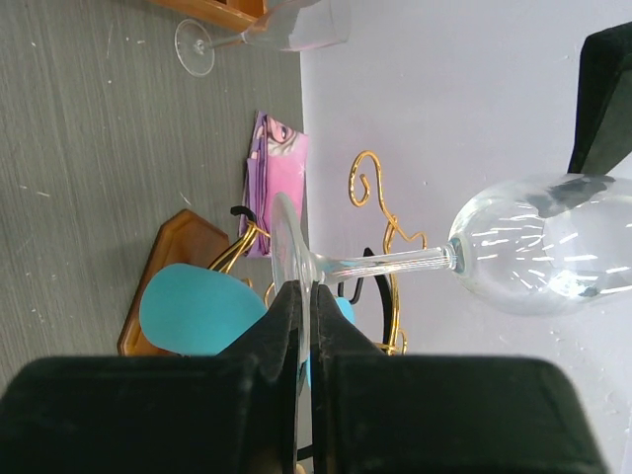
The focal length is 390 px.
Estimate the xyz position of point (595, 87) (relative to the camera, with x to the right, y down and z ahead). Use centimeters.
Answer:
(13.2, -7.2, 17.8)

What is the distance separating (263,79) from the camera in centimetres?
63.8

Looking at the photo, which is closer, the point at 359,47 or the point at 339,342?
the point at 339,342

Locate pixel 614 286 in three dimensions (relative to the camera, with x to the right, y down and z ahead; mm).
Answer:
(131, 20, 165)

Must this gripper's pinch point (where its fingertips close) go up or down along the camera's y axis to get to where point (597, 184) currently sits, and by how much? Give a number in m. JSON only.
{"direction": "up", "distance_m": 0.044}

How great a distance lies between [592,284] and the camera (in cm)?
16.2

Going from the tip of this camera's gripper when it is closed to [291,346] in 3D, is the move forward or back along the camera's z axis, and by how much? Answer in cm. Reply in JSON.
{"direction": "back", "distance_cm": 6.5}

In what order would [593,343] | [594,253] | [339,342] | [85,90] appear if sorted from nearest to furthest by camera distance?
[339,342] → [594,253] → [85,90] → [593,343]

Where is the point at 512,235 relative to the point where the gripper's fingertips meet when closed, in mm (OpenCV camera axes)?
(89, -20, 16)

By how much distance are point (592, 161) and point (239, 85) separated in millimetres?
503

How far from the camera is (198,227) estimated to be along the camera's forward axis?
512 mm

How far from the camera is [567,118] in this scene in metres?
0.591

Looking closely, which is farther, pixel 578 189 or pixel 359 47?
pixel 359 47

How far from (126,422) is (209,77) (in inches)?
22.39

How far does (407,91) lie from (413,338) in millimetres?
475

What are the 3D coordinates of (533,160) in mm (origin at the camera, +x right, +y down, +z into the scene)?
(361, -131, 623)

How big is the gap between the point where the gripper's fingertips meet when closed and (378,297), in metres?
0.675

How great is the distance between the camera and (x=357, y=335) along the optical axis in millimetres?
91

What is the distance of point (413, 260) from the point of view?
6.75 inches

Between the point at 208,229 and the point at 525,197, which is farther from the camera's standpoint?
the point at 208,229

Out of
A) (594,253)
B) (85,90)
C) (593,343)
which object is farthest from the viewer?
(593,343)

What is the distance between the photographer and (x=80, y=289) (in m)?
0.391

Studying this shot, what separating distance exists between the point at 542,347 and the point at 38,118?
79.1 centimetres

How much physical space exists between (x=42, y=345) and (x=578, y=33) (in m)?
0.787

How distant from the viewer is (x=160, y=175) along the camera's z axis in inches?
18.48

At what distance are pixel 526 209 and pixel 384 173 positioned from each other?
1.922 feet

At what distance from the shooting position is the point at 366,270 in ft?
0.543
